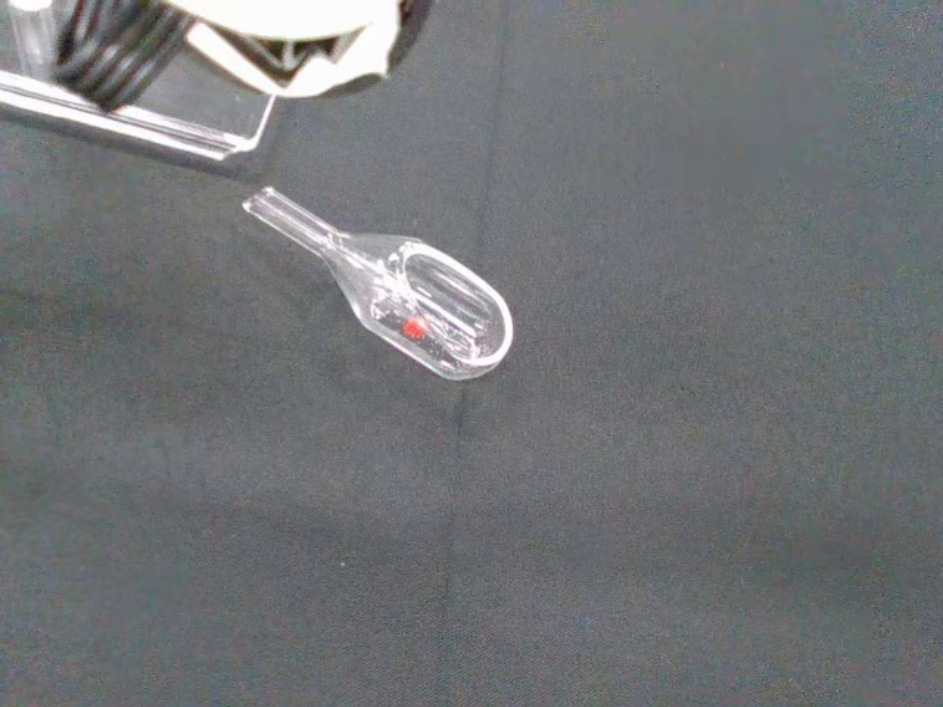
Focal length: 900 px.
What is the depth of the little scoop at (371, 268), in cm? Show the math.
Real span ≈ 10.6 cm
Endpoints: (258, 193), (505, 357)
Span in the image = √((505 - 258)² + (357 - 193)²) = 296 px
Distance from the camera = focal length × real span / span in the image = 900 × 10.6 / 296 = 32.2 cm
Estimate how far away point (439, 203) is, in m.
0.360
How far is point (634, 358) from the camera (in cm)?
34.2
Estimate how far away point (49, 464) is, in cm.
26.1
